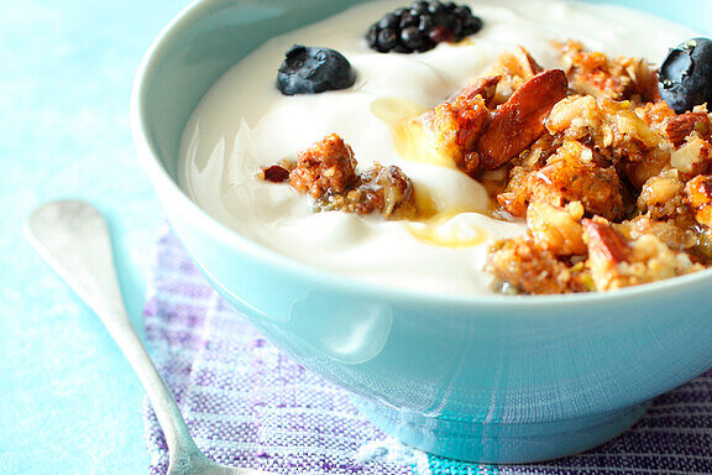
Prompt: Width of the toasted almond slice seen at (522, 118) please.
Response: 1 centimetre.

Prompt: Kindly provide the distance between the toasted almond slice seen at (522, 118) and the bowl rim seen at (500, 299).
(a) 7 centimetres
(b) 10 centimetres
Response: (a) 7 centimetres

Prompt: Estimate depth: the toasted almond slice seen at (522, 118).
(a) 37 centimetres
(b) 60 centimetres
Response: (a) 37 centimetres

Prompt: The bowl rim is how far from the camera?
(a) 54 centimetres
(b) 92 centimetres
(c) 32 centimetres
(d) 18 centimetres
Response: (c) 32 centimetres

